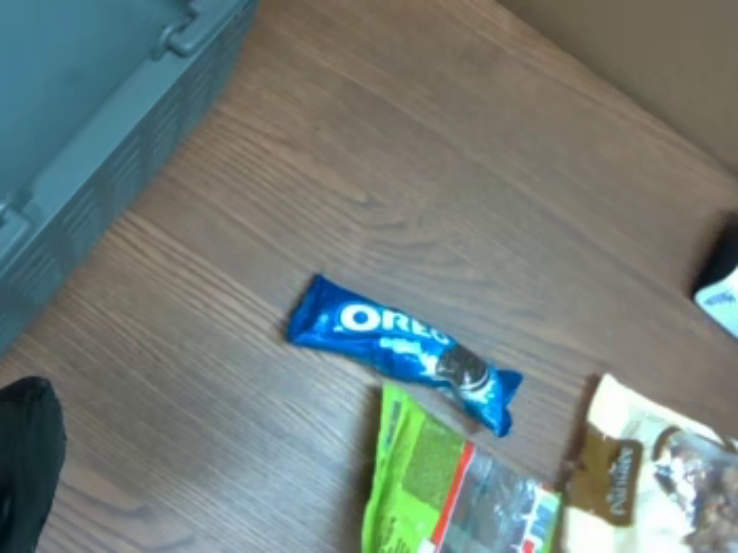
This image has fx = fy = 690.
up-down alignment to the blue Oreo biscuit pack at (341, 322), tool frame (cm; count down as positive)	25
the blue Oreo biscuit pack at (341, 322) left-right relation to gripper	left
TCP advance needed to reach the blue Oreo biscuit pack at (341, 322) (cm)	35
